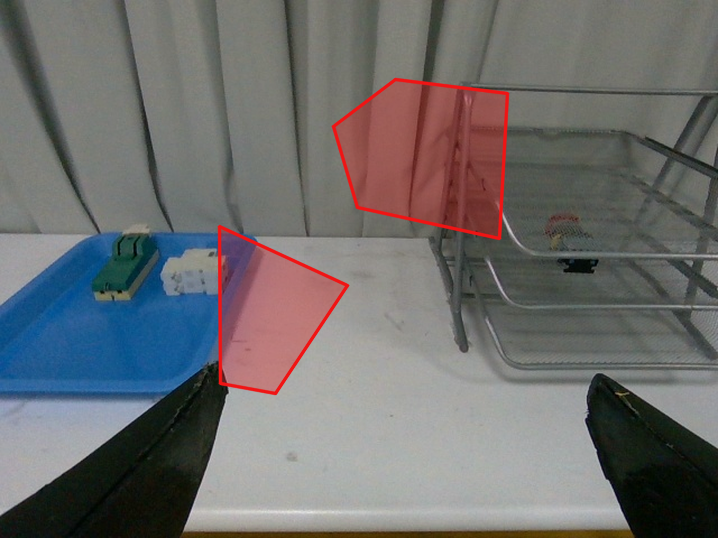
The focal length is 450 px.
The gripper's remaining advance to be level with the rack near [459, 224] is 394 mm.
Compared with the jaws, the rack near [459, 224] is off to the right.
